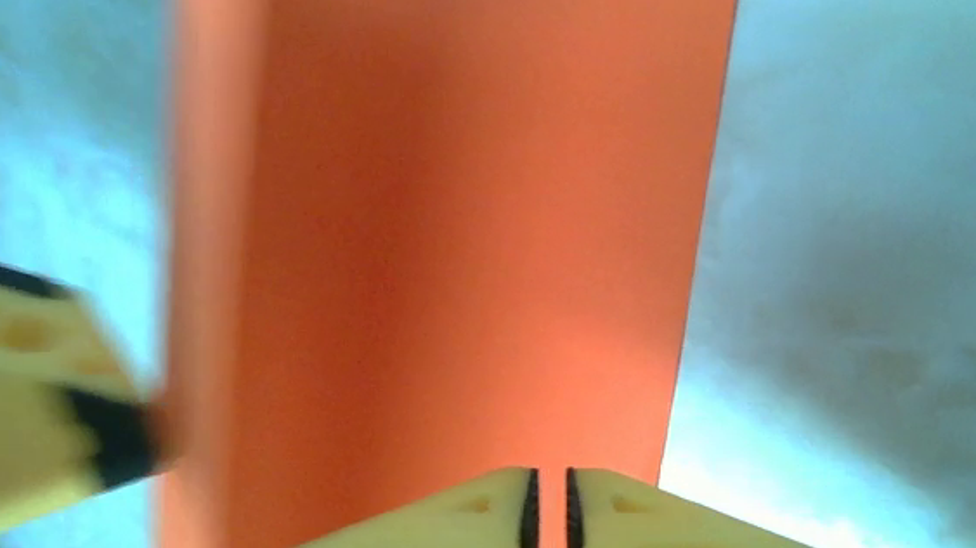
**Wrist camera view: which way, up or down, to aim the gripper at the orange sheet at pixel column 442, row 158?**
Aiming the end effector at the orange sheet at pixel column 442, row 158 requires, in the camera image, a move up.

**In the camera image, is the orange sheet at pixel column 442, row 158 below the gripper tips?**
No.

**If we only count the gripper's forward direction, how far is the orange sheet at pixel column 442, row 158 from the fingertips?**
Along the tool axis, the orange sheet at pixel column 442, row 158 sits beyond the tool tip by 0.070m.

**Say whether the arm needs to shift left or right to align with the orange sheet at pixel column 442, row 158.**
In this image, the orange sheet at pixel column 442, row 158 sits on the gripper's left.

